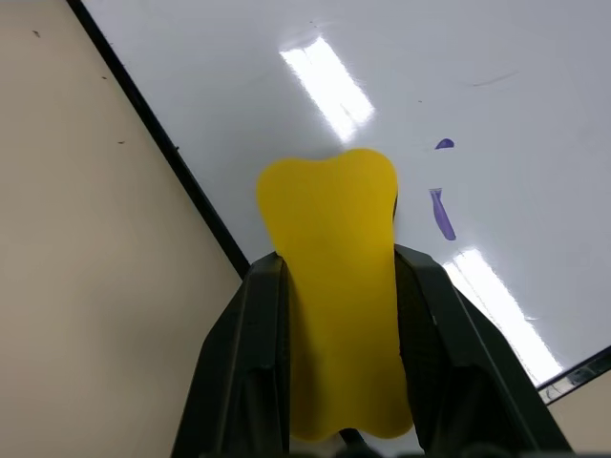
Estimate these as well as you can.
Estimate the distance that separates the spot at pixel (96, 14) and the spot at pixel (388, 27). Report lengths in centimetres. around 9.8 cm
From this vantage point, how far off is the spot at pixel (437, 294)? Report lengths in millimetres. around 73 mm
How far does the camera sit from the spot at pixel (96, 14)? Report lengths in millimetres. around 126 mm
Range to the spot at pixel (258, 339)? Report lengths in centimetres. around 6.5 cm
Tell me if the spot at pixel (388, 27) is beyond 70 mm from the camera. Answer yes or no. yes
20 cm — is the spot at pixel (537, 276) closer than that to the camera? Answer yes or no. yes
